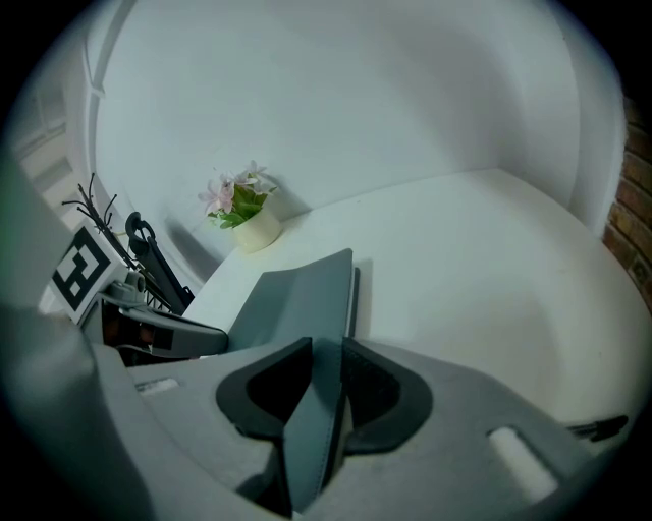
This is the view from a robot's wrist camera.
how far away is the flower pot near x=253, y=226 from the camera in this shot
Give it in cm. Format: JSON
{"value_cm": 34}
At what distance from the camera does the spot at pixel x=253, y=225 appear (cm)? Format: JSON
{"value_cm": 34}
Which object lies further away from the lens, the spot at pixel x=465, y=288 or the spot at pixel x=375, y=149? Format: JSON
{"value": "spot at pixel x=375, y=149"}
Compare the depth of the spot at pixel x=232, y=203 and the white desk near x=468, y=266. Which is farther? Format: JSON
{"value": "spot at pixel x=232, y=203"}
Looking at this photo, would you say the spot at pixel x=307, y=316 is nearer to the camera than the spot at pixel x=251, y=307? Format: JSON
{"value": true}
Which is nearer to us in this shot, the spot at pixel x=421, y=178 or the grey notebook near x=296, y=296? Format: JSON
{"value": "grey notebook near x=296, y=296"}
So how far is the grey notebook near x=296, y=296 from the spot at pixel x=251, y=307 (cm)? Format: JSON
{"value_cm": 7}
